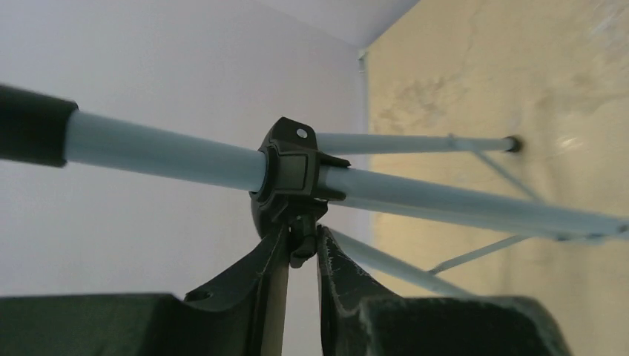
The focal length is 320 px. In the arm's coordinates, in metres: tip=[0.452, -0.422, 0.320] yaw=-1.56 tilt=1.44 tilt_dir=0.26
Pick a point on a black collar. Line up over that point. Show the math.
Black collar: pixel (291, 170)
Going straight down, the gripper lands at: (598, 279)
Error right in the picture ~ 0.024 m (as if seen from straight overhead; perspective puts the point's pixel left of the landing spot)
Error up in the picture ~ 0.017 m
Picture right, in the arm's axes = (cos(yaw), sin(yaw)) = (cos(-1.56), sin(-1.56)) = (0.011, -1.000)
Picture up, in the arm's axes = (-sin(yaw), cos(yaw)) = (1.000, 0.011)
Move = error right * picture right + error up * picture up = 0.024 * (0.011, -1.000) + 0.017 * (1.000, 0.011) = (0.017, -0.024) m
New position = tip + move = (0.452, -0.422) + (0.017, -0.024) = (0.469, -0.446) m
Distance to move = sqrt(0.017**2 + (-0.024)**2) = 0.029 m
Lined up before the move (within 0.02 m)? 0.029 >= 0.02, so no
